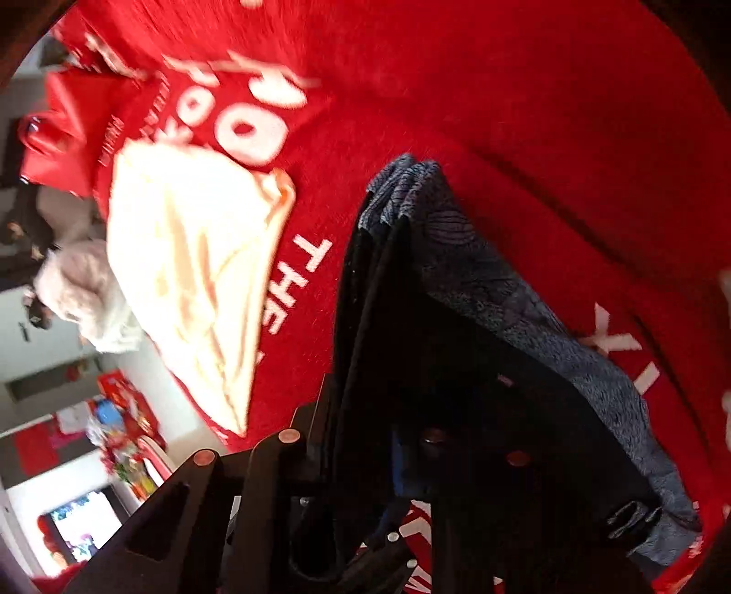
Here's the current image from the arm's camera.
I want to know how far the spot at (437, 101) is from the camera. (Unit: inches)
6.1 in
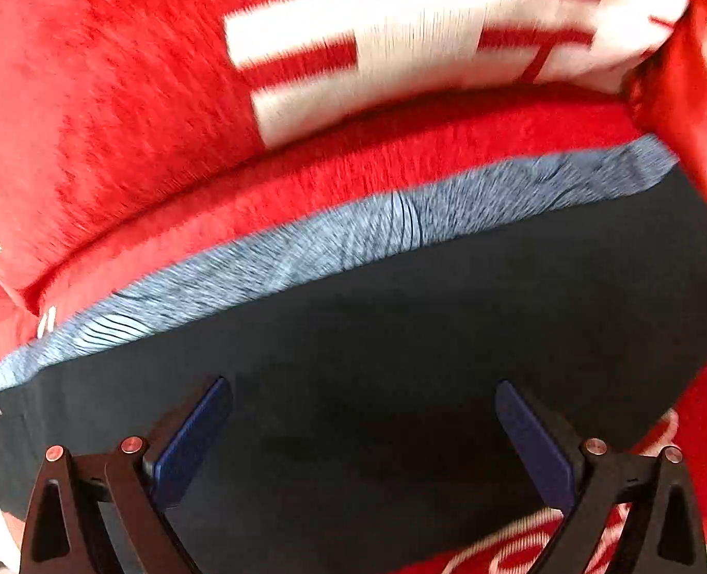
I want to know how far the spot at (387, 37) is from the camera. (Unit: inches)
4.0 in
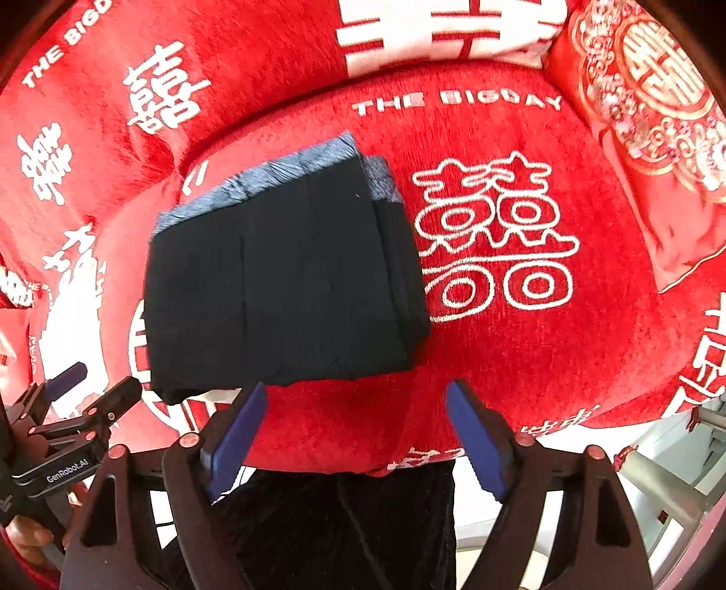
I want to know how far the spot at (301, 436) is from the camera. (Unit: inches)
10.8 in
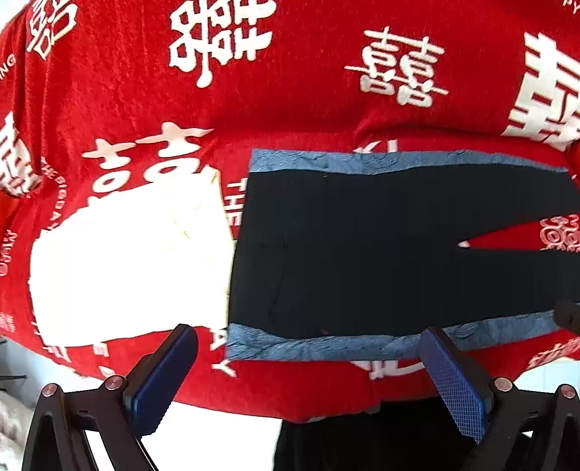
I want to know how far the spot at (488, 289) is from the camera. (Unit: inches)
12.8 in
